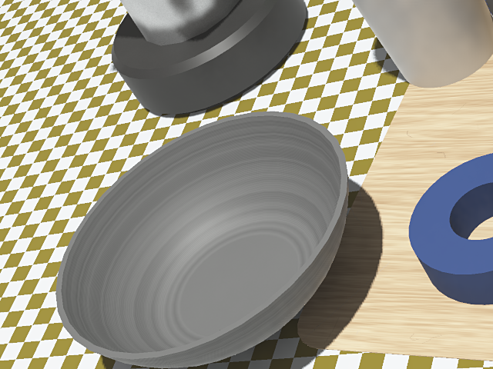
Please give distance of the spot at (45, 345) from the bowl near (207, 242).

9.6 cm

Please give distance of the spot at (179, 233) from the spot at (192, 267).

2.0 cm

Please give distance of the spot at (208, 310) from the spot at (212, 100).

16.0 cm

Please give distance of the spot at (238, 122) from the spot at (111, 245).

8.5 cm

